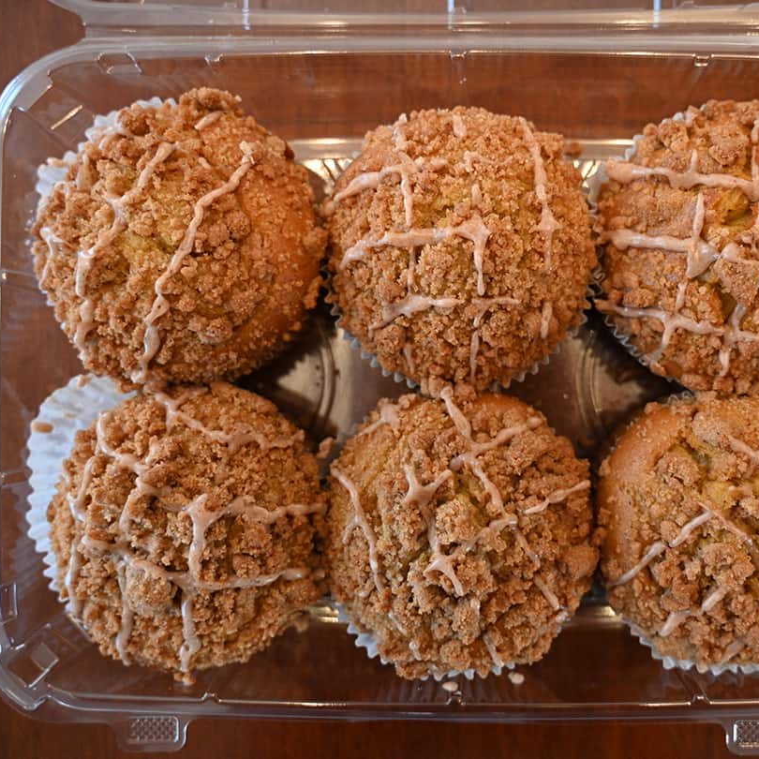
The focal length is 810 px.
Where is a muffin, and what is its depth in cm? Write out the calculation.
Pixel: (179, 243)
Opposite edges: (111, 376), (242, 112)
Apparent size = sqrt((242 - 111)**2 + (376 - 112)**2) = 295 px
Actual size ~ 8.5 cm
Distance = focal length * actual size / apparent size = 810 * 8.5 / 295 = 23.3 cm
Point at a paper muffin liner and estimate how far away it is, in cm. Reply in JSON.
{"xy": [742, 669], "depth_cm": 27.0}
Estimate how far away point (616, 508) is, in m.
0.25
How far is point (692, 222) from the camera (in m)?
0.24
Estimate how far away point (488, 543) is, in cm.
23.0
